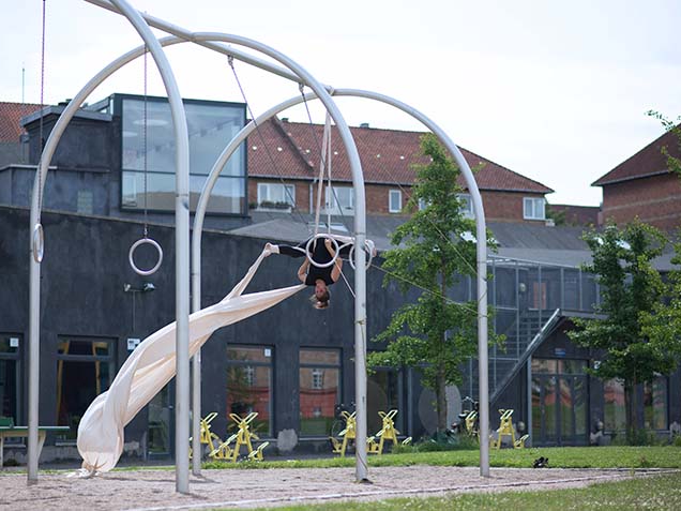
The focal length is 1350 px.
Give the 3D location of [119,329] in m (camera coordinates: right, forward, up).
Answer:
(-4.68, 28.62, -1.56)

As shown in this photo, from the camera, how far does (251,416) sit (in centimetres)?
2916

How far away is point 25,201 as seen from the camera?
3818 cm

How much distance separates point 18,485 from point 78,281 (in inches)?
475

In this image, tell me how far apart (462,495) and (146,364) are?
201 inches

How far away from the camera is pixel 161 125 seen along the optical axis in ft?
122

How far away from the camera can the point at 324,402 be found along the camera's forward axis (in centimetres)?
3331

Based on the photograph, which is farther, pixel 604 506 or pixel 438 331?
pixel 438 331

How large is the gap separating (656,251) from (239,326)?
9888mm

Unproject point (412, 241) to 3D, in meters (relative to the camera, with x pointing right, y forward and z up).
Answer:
(1.56, 29.15, 0.30)

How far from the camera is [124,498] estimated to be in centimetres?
1376

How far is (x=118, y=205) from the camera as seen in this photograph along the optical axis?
3772cm

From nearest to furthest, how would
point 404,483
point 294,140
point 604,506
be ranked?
point 604,506 < point 404,483 < point 294,140

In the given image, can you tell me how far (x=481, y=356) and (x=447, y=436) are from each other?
420 inches

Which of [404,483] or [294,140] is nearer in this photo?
[404,483]

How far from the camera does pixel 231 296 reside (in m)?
18.8

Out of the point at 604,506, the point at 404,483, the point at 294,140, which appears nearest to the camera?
the point at 604,506

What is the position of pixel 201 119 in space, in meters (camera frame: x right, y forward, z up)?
(-3.92, 38.26, 3.84)

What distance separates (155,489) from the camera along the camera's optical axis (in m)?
15.1

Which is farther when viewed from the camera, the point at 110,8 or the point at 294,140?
the point at 294,140

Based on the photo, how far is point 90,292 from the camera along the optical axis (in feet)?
92.1

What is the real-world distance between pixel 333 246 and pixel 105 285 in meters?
11.7

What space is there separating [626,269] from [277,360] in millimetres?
9120
